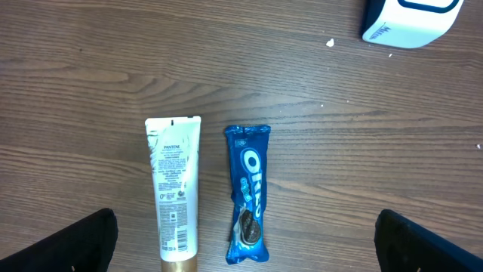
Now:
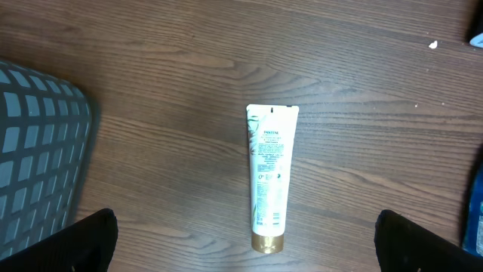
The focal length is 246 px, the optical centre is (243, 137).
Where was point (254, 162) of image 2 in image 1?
[155, 180]
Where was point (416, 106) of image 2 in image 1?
[322, 105]
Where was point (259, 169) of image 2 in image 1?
[160, 188]
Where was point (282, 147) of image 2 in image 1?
[184, 162]
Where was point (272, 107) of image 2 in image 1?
[172, 120]
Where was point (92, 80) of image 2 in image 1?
out of view
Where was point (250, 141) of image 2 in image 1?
[151, 158]
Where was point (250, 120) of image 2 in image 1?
[149, 135]
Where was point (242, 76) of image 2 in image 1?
[138, 89]
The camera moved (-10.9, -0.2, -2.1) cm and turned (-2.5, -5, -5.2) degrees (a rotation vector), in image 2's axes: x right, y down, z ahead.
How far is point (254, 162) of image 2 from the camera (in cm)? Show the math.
In image 1: (155, 180)
Lens distortion: small
Without the rotation = (155, 180) rotated by (2.5, 5, 5.2) degrees = (176, 161)
Disparity in x = 176 - 254 = -78 px
Pixels from centre = 176 - 243 = -67 px
Depth = (focal length × move right - pixels from centre × move ahead) / disparity = (246 × (-10.9) - (-67) × (-2.1)) / (-78) = (-2681.4 - 140.7) / (-78) = -2822.1 / (-78) = 36.2 cm
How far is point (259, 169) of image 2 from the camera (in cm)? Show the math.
In image 1: (160, 188)
Lens distortion: small
Without the rotation = (160, 188) rotated by (2.5, 5, 5.2) degrees = (180, 169)
Disparity in x = 180 - 259 = -79 px
Pixels from centre = 180 - 243 = -63 px
Depth = (focal length × move right - pixels from centre × move ahead) / disparity = (246 × (-10.9) - (-63) × (-2.1)) / (-79) = (-2681.4 - 132.3) / (-79) = -2813.7 / (-79) = 35.6 cm
